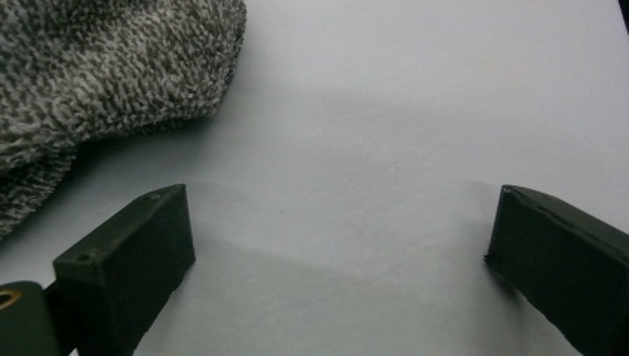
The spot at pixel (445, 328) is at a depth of 8.7 centimeters.
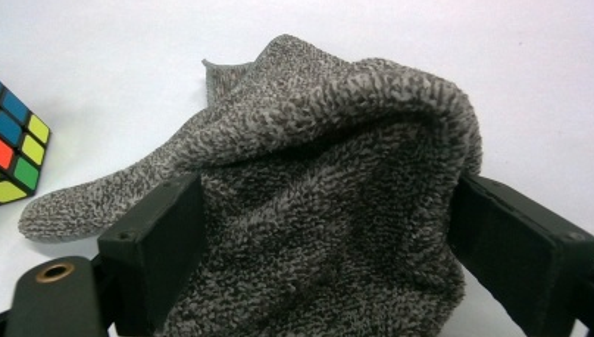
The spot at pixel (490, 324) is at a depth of 11.9 centimeters.
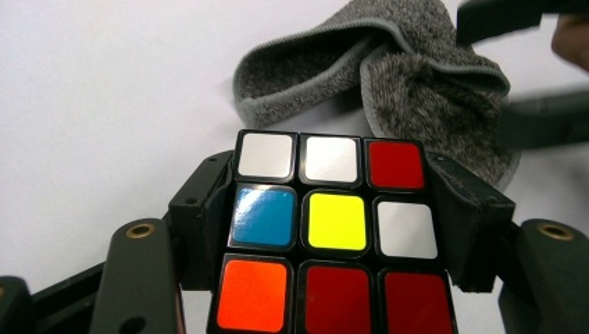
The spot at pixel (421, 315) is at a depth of 6.2 centimeters.
